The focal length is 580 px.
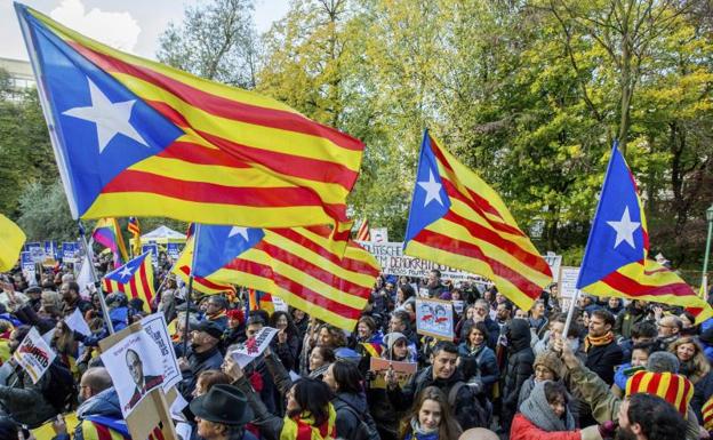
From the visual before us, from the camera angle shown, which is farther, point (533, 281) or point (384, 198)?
point (384, 198)

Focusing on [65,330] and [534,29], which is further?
[534,29]

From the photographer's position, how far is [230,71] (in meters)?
33.9

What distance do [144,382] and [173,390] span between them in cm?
73

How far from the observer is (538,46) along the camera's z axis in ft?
80.8

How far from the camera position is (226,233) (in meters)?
5.96

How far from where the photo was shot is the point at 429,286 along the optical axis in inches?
528

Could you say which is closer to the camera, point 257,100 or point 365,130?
point 257,100

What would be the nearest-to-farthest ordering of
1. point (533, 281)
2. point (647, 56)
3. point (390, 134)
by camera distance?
point (533, 281)
point (647, 56)
point (390, 134)

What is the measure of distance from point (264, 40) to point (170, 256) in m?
13.4

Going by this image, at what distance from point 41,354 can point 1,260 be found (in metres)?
1.34

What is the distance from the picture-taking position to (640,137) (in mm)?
24250

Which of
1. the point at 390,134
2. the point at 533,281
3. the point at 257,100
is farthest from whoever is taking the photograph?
the point at 390,134

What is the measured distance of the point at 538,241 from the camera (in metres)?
28.9

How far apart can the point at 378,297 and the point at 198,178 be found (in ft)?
28.2

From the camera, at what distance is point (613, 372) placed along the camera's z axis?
19.1 feet

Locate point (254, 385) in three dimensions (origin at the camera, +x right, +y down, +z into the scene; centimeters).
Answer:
(-92, 150, 522)

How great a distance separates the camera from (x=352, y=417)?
4301mm

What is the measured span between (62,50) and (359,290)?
3.56m

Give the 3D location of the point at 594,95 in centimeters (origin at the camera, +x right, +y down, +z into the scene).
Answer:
(972, -508, 2356)

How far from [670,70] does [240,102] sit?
24121 mm

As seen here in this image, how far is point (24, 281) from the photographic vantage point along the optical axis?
1595 cm

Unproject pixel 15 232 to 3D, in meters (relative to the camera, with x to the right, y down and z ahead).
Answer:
(-3.80, 0.14, 6.44)
